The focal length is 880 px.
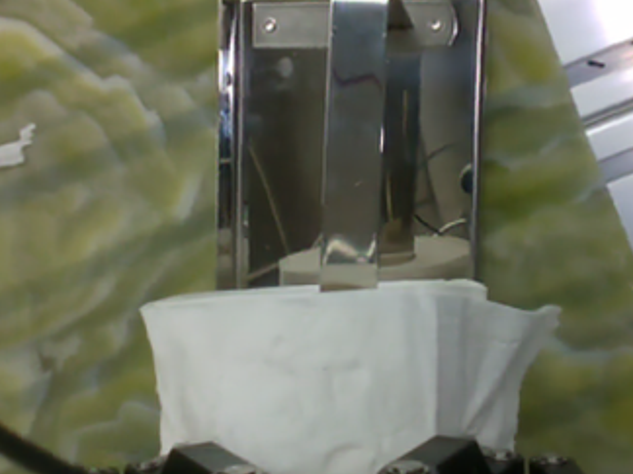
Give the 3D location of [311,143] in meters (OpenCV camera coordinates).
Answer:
(-0.002, -0.037, 0.346)

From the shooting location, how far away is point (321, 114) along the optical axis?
13.56 inches

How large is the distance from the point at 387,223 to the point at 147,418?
0.412 ft

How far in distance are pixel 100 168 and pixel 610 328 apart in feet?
0.70

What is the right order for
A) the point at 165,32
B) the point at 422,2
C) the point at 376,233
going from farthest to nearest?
the point at 165,32 → the point at 422,2 → the point at 376,233

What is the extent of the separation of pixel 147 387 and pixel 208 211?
0.07 metres

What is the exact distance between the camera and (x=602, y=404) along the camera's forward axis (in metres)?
0.34

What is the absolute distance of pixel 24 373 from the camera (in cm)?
36.5

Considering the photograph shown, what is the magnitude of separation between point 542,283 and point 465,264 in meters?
0.03

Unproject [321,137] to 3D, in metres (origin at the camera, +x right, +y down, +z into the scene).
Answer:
(0.002, -0.039, 0.345)

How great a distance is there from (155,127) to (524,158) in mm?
148

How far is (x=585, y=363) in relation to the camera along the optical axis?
0.34 metres

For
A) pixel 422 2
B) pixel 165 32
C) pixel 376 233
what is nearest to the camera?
pixel 376 233

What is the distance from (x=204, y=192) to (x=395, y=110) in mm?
83

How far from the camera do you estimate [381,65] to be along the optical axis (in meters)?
0.27

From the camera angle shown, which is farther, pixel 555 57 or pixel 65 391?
pixel 65 391

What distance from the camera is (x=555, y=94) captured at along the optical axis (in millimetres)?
341

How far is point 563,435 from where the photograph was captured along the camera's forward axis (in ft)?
1.14

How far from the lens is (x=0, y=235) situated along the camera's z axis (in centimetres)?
36.3

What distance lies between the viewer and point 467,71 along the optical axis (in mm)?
336

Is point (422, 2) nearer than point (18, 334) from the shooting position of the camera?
Yes

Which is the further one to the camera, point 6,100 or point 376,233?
point 6,100

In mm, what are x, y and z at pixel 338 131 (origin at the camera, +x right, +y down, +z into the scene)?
(7, -32, 267)
